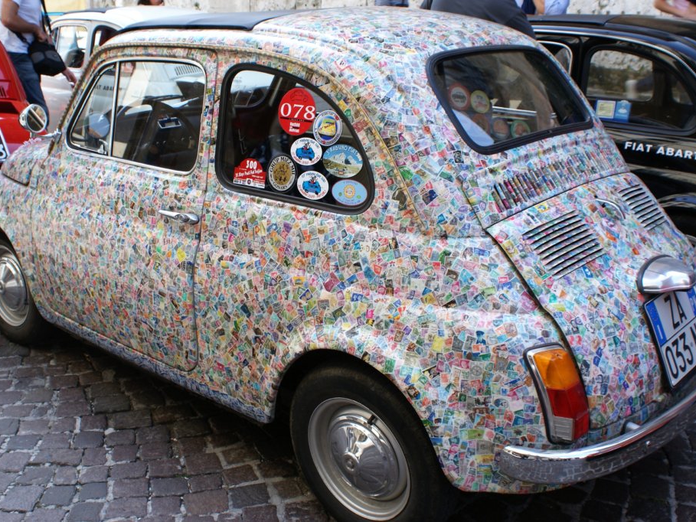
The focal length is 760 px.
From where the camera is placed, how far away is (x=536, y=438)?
2334mm

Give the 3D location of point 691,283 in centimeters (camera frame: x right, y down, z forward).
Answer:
(118, 8, 263)

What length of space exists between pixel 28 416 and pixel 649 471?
9.68 ft

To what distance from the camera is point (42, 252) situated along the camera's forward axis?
3969 mm

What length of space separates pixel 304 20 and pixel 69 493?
2193 mm

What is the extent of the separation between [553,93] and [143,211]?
6.10ft

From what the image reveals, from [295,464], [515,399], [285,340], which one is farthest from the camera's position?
[295,464]

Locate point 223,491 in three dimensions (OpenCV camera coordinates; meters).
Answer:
(-0.52, 0.97, 3.21)

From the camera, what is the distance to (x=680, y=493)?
3.09 meters

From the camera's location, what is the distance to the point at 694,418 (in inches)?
106

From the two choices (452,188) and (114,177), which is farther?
(114,177)

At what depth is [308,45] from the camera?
2827 mm

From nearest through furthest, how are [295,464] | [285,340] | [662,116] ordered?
1. [285,340]
2. [295,464]
3. [662,116]

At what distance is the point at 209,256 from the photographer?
10.0 feet

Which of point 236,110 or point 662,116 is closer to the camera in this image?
point 236,110

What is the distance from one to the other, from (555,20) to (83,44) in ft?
17.4

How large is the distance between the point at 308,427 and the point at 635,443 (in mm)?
1156

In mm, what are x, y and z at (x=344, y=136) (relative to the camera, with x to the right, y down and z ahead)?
(-11, -442, 2713)

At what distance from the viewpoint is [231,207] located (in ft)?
9.89

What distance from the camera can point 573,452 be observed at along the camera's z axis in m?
2.32

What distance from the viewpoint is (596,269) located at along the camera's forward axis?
2.60 metres

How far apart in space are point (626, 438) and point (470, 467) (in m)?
0.50

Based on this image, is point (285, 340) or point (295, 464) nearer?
point (285, 340)
